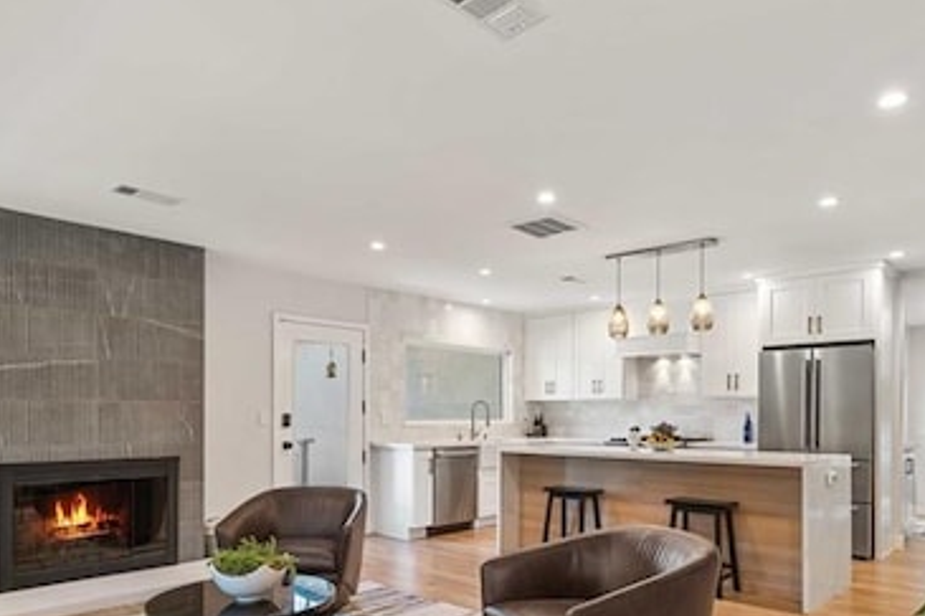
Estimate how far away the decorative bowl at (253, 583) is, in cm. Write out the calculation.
Opposite edges: (211, 580), (285, 577)
True size ≈ 30.1 cm
Apparent size = sqrt((285 - 211)^2 + (580 - 577)^2) = 74 px
Focal length ≈ 700 px
Depth = focal length * true size / apparent size = 700 * 30.1 / 74 = 284.7 cm
